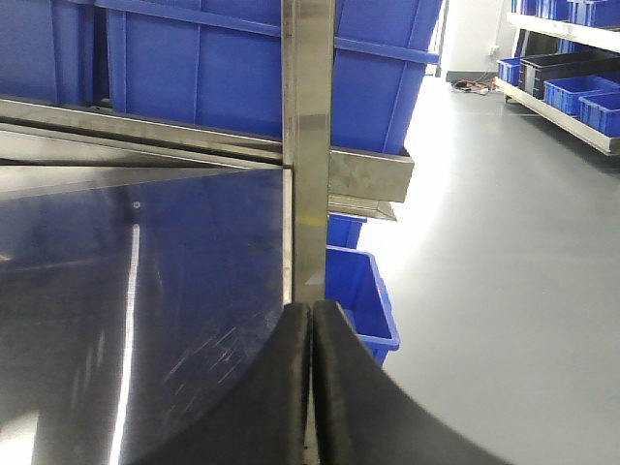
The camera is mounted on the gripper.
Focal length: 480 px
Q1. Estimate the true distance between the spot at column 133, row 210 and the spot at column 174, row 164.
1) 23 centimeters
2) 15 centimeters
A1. 2

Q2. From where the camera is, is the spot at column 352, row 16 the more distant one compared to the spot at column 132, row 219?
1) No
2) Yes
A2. 2

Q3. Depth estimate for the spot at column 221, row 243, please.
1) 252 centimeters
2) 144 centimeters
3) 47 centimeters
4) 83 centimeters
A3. 3

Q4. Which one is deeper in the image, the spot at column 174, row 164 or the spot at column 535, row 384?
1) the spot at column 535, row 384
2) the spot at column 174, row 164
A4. 1

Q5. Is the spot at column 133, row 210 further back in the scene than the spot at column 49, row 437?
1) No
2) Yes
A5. 2

